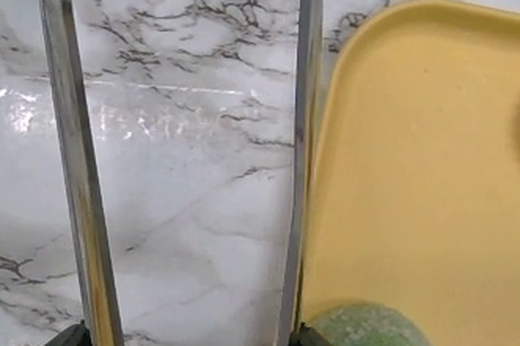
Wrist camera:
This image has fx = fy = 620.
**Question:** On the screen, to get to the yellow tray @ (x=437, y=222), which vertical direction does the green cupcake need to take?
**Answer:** up

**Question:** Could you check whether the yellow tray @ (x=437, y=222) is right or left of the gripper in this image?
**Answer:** right

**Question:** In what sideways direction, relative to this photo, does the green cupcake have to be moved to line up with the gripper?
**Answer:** left

